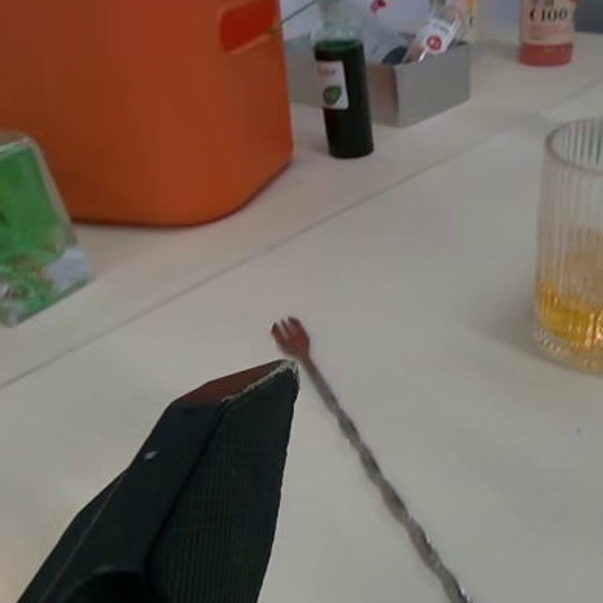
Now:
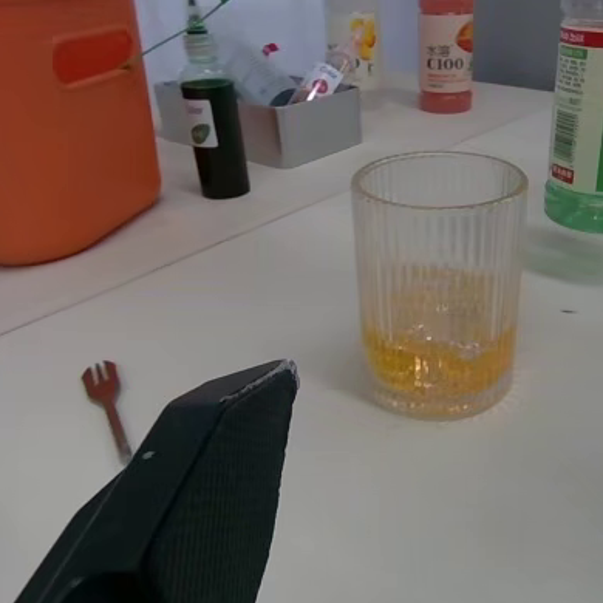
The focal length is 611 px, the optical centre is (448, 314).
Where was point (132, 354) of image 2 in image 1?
[308, 310]
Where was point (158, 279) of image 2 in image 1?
[311, 238]
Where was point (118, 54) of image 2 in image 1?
[265, 20]
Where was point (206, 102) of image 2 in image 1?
[339, 64]
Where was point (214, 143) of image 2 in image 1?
[345, 104]
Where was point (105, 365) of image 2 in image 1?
[290, 321]
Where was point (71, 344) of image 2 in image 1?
[250, 299]
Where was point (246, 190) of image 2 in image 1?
[370, 150]
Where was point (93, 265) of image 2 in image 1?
[248, 224]
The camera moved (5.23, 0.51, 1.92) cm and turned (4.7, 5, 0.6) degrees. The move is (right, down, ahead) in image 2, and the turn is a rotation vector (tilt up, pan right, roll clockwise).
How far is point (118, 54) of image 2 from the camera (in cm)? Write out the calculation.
In image 1: (265, 20)
Lens distortion: too large to triangulate
Depth by eye: about 39.4 cm
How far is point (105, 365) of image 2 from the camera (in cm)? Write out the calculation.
In image 1: (290, 321)
Lens distortion: small
Without the rotation = (290, 321) rotated by (-4.7, -5, -0.6) degrees = (231, 374)
Disparity in x = 231 - 105 = 126 px
Pixels from centre = 231 - 448 = -217 px
Depth = (focal length * move right - pixels from centre * move ahead) / disparity = (611 * 5.23 - (-217) * 1.92) / 126 = (3195.53 - (-416.64)) / 126 = 3612.17 / 126 = 28.7 cm
